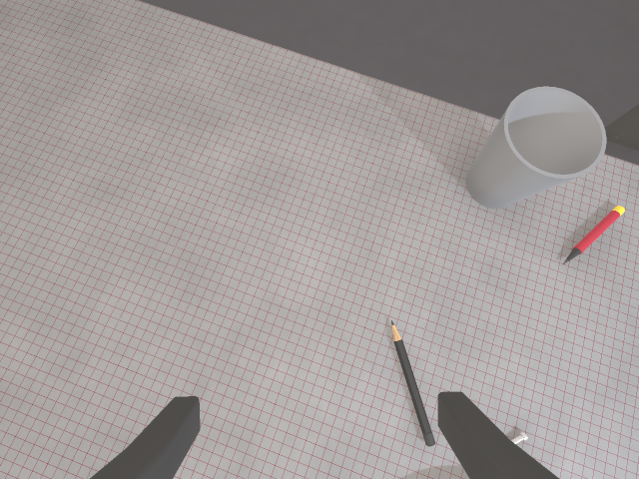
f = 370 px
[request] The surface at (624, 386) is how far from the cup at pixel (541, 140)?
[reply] 0.225 m
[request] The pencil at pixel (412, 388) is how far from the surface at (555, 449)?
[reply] 0.128 m
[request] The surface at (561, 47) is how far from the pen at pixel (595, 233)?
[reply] 1.510 m
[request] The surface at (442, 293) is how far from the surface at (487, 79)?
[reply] 1.369 m
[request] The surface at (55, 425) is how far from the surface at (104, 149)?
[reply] 0.248 m
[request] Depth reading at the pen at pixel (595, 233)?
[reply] 0.349 m
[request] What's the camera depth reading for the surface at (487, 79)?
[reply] 1.417 m
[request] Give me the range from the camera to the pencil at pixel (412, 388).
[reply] 0.311 m
